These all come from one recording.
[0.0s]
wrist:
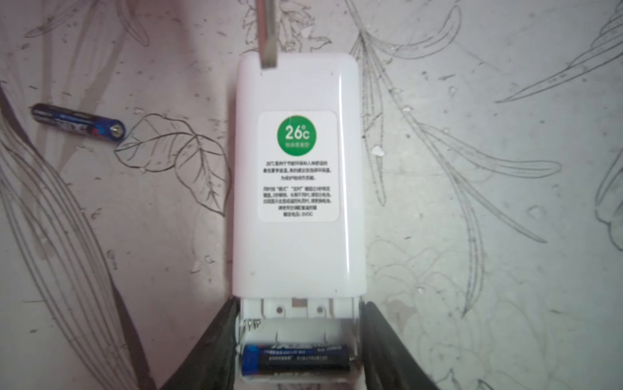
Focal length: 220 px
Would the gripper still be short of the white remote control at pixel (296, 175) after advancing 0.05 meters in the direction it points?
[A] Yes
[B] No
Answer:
[B] No
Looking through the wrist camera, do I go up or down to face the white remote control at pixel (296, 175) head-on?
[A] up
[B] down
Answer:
[A] up
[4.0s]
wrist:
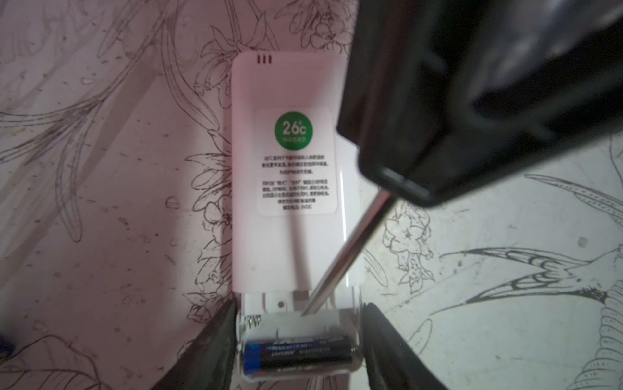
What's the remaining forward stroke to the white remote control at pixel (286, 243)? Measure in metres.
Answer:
0.006 meters
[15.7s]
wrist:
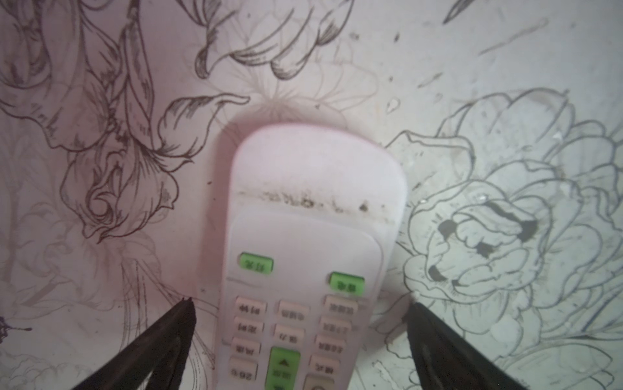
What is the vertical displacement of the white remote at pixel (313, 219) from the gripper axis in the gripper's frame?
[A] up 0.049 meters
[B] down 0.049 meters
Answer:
[A] up 0.049 meters
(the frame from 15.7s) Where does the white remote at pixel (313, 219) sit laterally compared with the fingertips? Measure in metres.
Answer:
right 0.005 meters
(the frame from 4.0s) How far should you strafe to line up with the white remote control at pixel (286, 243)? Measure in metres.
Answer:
left 0.004 meters
